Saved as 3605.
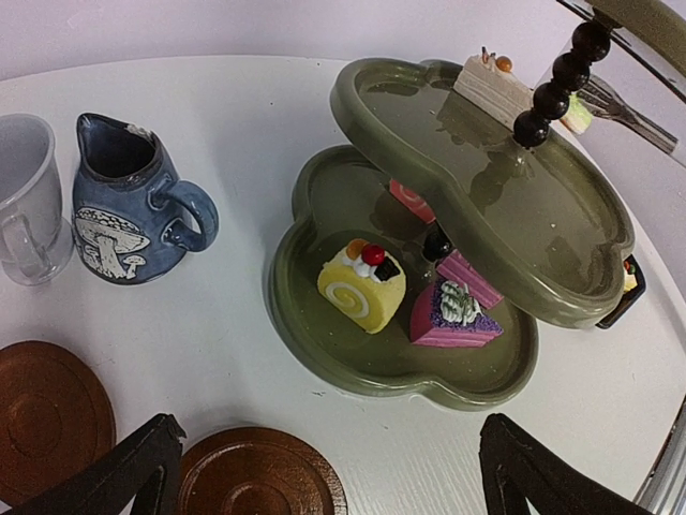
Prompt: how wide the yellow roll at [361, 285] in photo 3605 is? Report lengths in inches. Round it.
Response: 2 inches

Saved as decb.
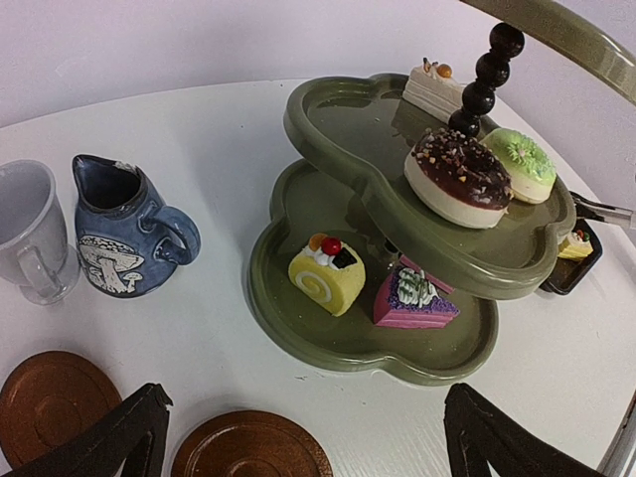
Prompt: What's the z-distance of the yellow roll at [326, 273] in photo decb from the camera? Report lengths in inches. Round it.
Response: 10 inches

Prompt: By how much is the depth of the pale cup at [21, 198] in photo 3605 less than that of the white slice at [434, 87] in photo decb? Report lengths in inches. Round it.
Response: 5 inches

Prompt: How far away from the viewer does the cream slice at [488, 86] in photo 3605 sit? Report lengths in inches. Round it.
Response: 10 inches

